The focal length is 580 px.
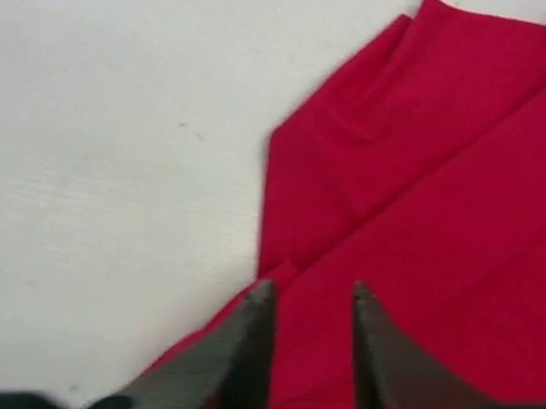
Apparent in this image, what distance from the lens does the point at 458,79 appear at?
0.371 meters

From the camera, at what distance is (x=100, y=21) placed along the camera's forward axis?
345mm

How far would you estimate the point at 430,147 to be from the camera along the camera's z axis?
359 millimetres

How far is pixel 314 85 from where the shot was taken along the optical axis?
0.359 meters

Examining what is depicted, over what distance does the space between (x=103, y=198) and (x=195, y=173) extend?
0.169 feet

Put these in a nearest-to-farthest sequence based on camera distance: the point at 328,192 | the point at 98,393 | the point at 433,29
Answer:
the point at 98,393
the point at 328,192
the point at 433,29

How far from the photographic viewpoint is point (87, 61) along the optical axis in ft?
1.115

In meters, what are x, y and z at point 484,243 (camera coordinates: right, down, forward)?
(0.130, 0.024, 0.344)

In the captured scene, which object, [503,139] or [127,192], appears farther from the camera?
[503,139]

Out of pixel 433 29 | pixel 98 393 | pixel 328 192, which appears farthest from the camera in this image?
pixel 433 29

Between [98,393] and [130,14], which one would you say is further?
[130,14]

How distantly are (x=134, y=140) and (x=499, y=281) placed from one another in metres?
0.232

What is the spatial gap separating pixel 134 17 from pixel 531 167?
0.259 meters

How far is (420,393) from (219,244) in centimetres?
25.9

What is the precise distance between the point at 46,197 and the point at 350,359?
18.3 centimetres

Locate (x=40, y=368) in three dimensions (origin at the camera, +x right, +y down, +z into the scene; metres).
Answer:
(-0.118, 0.084, 0.308)

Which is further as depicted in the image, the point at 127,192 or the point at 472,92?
the point at 472,92

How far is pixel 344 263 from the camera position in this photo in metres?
0.333

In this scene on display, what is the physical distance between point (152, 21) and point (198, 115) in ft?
0.200

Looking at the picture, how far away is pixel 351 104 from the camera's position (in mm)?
353

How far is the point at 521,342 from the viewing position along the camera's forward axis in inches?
13.46

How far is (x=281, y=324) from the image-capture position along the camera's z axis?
1.047 ft

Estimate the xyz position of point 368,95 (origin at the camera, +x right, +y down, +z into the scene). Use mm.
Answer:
(59, -66, 353)
